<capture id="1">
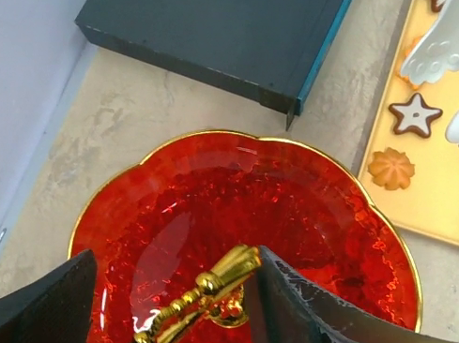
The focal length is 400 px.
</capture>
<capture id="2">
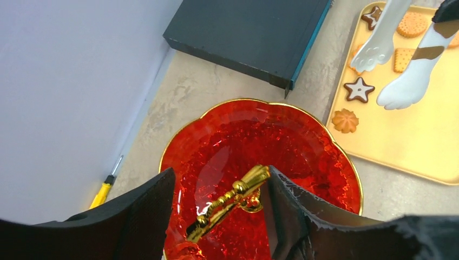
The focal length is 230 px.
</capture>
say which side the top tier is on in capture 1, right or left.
right
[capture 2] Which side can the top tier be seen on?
right
